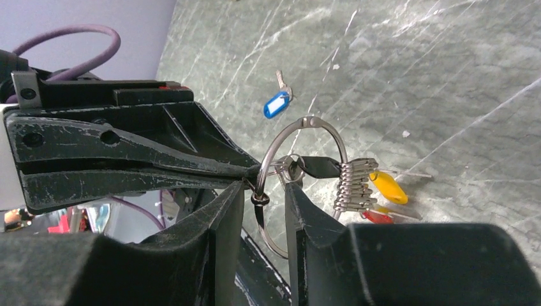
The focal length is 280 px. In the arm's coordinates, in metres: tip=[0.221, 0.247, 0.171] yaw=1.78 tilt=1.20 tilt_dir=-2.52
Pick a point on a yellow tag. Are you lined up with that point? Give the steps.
Yellow tag: pixel (386, 184)
Spot straight below the gripper: (264, 186)
Offset right in the picture ~ 0.007 m
Offset up in the picture ~ 0.004 m
Picture right, in the arm's axes = (cos(yaw), sin(yaw)) = (cos(1.78), sin(1.78)) = (-0.208, 0.978)
Picture up, in the arm's axes = (-sin(yaw), cos(yaw)) = (-0.978, -0.208)
Move = offset right * picture right + offset up * picture up = 0.007 * (-0.208, 0.978) + 0.004 * (-0.978, -0.208) = (-0.005, 0.006) m
New position = tip + move = (0.221, 0.247) + (-0.005, 0.006) = (0.216, 0.253) m
Length of the move = sqrt((-0.005)**2 + 0.006**2) = 0.008 m
Lined up (within 0.02 m)? 0.008 < 0.02, so yes
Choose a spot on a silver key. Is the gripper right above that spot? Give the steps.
Silver key: pixel (284, 88)
Spot straight below the gripper: (264, 186)
Offset right in the picture ~ -0.130 m (as if seen from straight overhead; perspective puts the point's pixel right of the landing spot)
Offset up in the picture ~ 0.133 m
Picture right, in the arm's axes = (cos(yaw), sin(yaw)) = (cos(1.78), sin(1.78)) = (-0.208, 0.978)
Picture up, in the arm's axes = (-sin(yaw), cos(yaw)) = (-0.978, -0.208)
Move = offset right * picture right + offset up * picture up = -0.130 * (-0.208, 0.978) + 0.133 * (-0.978, -0.208) = (-0.103, -0.155) m
New position = tip + move = (0.221, 0.247) + (-0.103, -0.155) = (0.118, 0.092) m
Length of the move = sqrt((-0.103)**2 + (-0.155)**2) = 0.186 m
Lined up (within 0.02 m)? 0.186 >= 0.02, so no
